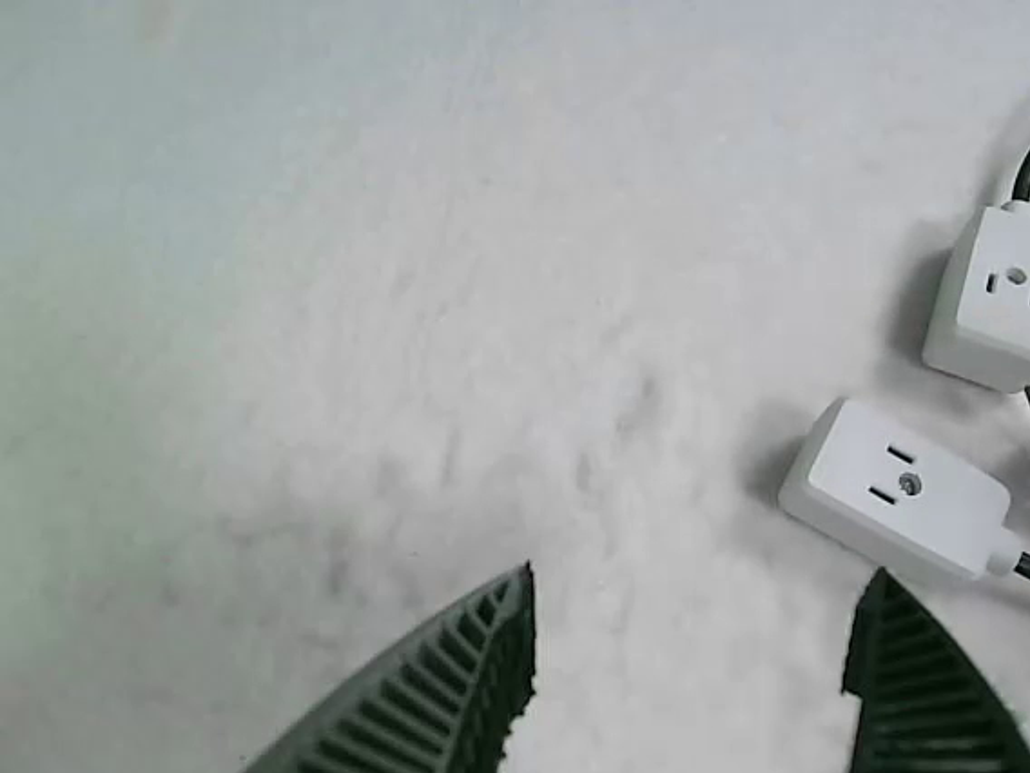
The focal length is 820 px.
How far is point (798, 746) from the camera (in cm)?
19.5
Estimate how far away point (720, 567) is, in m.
0.212
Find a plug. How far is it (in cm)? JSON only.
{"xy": [873, 485], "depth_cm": 20.0}
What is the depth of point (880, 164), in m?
0.264
